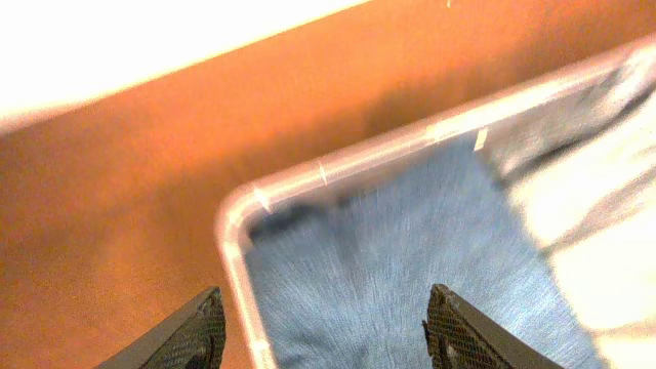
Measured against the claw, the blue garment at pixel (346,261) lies right.
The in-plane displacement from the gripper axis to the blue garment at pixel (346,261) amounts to 1 centimetre right and 6 centimetres down.
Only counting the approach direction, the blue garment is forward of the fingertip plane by 10 centimetres.
